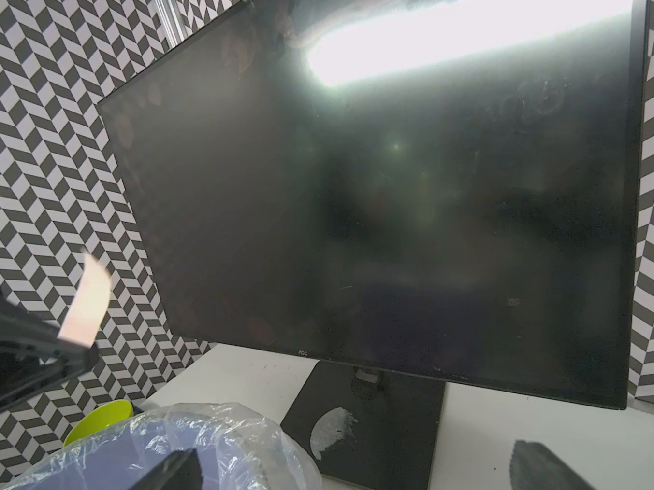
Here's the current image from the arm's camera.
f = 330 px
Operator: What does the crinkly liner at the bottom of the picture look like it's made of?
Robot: It looks like it's made of thin, clear plastic.
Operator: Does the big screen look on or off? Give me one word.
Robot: Off
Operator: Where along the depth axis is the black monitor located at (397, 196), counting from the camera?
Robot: Looks like 0.278 metres.
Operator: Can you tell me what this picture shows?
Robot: A large dark monitor stands on a white surface in front of a black-and-white zigzag-patterned wall, with a plastic-lined container in front and a pale pinkish strip by a dark gripper at the left.
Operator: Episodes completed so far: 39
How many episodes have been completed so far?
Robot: 39 episodes
